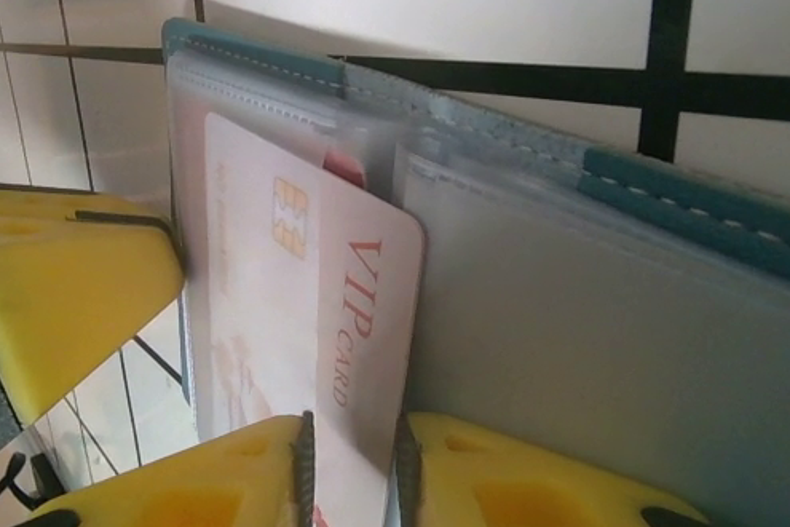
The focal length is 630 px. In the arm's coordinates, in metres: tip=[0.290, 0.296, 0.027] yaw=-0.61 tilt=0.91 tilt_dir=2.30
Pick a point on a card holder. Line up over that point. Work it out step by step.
Card holder: at (632, 352)
Going straight down, the gripper lands at: (391, 429)
Gap right in the picture ~ 0.033 m
Gap up in the picture ~ 0.024 m
Picture right, in the arm's axes = (cos(yaw), sin(yaw)) = (cos(-0.61), sin(-0.61)) = (0.820, -0.573)
Picture up, in the arm's axes = (-sin(yaw), cos(yaw)) = (0.573, 0.820)
Move = gap right * picture right + gap up * picture up = 0.033 * (0.820, -0.573) + 0.024 * (0.573, 0.820) = (0.041, 0.001) m
New position = tip + move = (0.290, 0.296) + (0.041, 0.001) = (0.331, 0.297) m
Distance to move = sqrt(0.041**2 + 0.001**2) = 0.041 m
Already lined up (within 0.02 m)? 0.041 >= 0.02, so no
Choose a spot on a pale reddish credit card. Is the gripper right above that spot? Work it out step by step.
Pale reddish credit card: at (313, 305)
Going straight down, the gripper lands at: (391, 429)
Gap right in the picture ~ -0.021 m
Gap up in the picture ~ 0.014 m
Picture right, in the arm's axes = (cos(yaw), sin(yaw)) = (cos(-0.61), sin(-0.61)) = (0.820, -0.573)
Picture up, in the arm's axes = (-sin(yaw), cos(yaw)) = (0.573, 0.820)
Move = gap right * picture right + gap up * picture up = -0.021 * (0.820, -0.573) + 0.014 * (0.573, 0.820) = (-0.009, 0.024) m
New position = tip + move = (0.290, 0.296) + (-0.009, 0.024) = (0.281, 0.320) m
Distance to move = sqrt((-0.009)**2 + 0.024**2) = 0.026 m
Lined up (within 0.02 m)? 0.026 >= 0.02, so no
